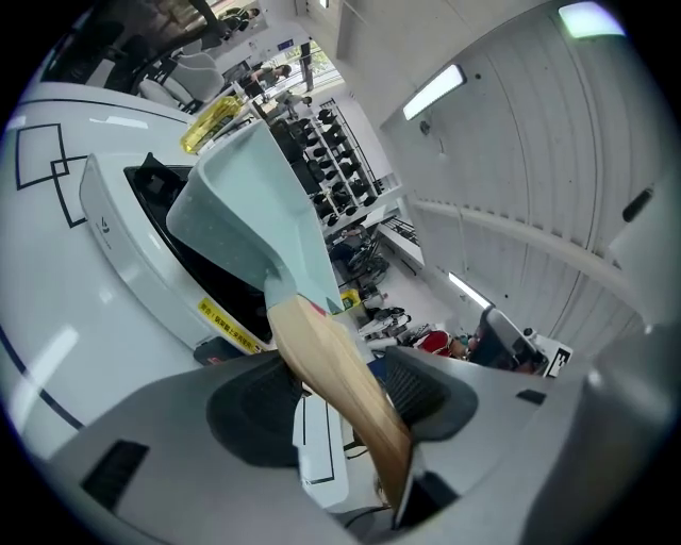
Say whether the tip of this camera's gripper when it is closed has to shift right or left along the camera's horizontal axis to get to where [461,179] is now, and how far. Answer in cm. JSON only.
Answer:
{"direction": "right", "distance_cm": 179.3}

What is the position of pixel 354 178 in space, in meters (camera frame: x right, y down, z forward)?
(0.257, -1.938, 3.010)

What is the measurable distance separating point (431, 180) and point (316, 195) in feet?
7.37

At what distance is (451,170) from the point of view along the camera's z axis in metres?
1.99

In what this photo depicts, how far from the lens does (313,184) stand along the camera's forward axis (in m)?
2.17

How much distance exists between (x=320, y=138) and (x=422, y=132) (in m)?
1.73

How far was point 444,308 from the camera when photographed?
4.42 meters

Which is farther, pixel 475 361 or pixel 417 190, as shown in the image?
pixel 417 190

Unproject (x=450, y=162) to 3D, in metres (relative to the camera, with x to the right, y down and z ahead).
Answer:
(1.656, -1.694, 1.899)

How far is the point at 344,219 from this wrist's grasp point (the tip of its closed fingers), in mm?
3249

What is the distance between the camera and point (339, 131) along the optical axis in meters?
2.36

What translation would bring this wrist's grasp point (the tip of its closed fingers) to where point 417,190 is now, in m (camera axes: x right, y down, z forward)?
(1.737, -1.977, 3.184)

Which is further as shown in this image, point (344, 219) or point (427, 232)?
point (427, 232)

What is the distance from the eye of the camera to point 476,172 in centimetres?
157.1

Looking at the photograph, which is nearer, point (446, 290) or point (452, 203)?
point (452, 203)

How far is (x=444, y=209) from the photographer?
101.09 inches

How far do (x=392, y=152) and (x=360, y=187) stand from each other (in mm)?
1300

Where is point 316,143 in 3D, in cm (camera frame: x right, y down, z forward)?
(-46.5, -235.0, 243.1)

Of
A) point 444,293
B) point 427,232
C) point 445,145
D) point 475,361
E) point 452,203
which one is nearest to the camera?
point 475,361

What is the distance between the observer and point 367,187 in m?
2.89

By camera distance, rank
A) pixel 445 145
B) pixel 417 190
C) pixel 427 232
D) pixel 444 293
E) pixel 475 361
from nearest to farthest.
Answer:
pixel 475 361 → pixel 445 145 → pixel 417 190 → pixel 427 232 → pixel 444 293

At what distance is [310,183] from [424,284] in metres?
4.76

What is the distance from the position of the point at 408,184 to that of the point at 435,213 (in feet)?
3.08

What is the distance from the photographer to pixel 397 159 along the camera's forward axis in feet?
10.09

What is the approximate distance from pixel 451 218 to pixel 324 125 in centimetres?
293.9

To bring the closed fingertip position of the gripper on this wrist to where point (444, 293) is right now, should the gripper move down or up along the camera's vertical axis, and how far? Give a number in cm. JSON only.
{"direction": "down", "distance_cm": 59.9}

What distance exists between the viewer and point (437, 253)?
391.7 cm
